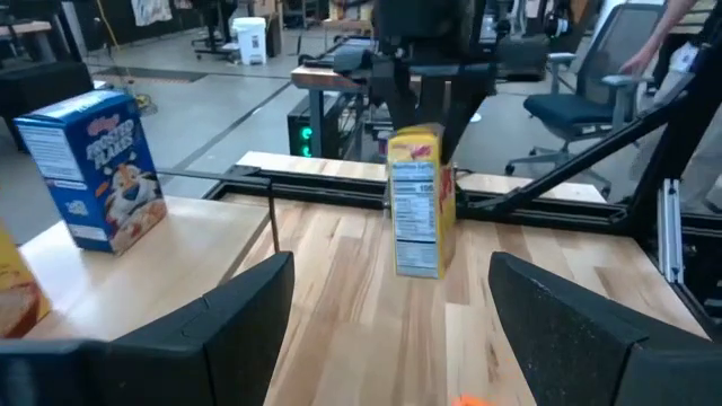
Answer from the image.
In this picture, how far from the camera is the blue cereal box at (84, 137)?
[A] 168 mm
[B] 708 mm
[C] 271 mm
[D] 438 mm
[C]
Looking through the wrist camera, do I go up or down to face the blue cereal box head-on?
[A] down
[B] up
[B]
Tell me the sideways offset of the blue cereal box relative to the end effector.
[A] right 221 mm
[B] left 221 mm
[B]
